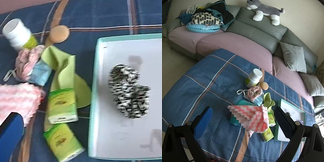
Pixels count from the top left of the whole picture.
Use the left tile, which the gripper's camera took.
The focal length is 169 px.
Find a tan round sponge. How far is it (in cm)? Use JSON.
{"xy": [58, 33], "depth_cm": 40.6}
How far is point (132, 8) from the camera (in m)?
0.418
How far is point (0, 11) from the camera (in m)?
0.633
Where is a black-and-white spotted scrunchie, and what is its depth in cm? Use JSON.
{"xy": [128, 92], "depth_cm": 27.0}
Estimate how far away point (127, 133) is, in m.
0.257
